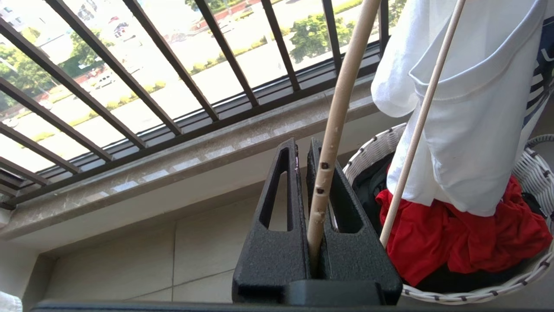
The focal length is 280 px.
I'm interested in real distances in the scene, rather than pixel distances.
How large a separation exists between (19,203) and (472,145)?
135.5cm

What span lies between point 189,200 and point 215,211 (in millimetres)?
116

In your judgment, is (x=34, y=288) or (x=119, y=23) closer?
(x=119, y=23)

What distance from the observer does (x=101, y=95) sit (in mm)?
788

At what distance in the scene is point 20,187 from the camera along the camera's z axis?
100.1cm

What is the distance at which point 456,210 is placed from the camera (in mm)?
466

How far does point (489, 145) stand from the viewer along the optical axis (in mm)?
341

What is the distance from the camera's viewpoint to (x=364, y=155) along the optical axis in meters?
0.647

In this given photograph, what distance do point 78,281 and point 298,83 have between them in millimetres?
1141

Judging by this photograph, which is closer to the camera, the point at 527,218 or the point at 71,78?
the point at 527,218

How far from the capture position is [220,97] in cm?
85.1

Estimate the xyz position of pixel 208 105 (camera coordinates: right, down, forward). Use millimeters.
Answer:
(-200, -156, 814)

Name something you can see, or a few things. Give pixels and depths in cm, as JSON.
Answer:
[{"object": "garment", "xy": [476, 108], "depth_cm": 31.9}]

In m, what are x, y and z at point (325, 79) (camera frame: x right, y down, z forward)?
(0.133, -0.226, 0.794)

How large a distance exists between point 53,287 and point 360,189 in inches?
50.07

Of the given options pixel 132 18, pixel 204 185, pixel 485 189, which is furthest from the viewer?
pixel 204 185

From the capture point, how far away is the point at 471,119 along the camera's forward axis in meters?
0.326

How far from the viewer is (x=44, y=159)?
942 millimetres
